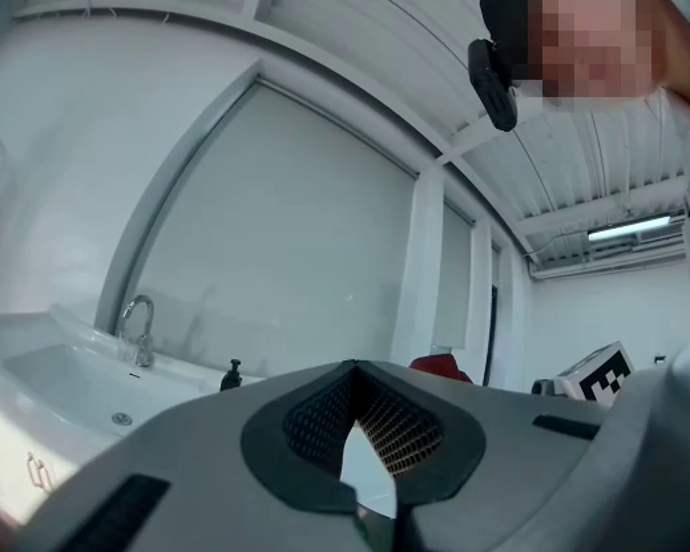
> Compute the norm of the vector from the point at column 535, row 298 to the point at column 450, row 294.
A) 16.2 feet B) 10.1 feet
B)
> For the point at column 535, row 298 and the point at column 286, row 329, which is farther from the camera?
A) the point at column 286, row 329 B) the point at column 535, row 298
B)
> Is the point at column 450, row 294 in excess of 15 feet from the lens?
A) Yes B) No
B)
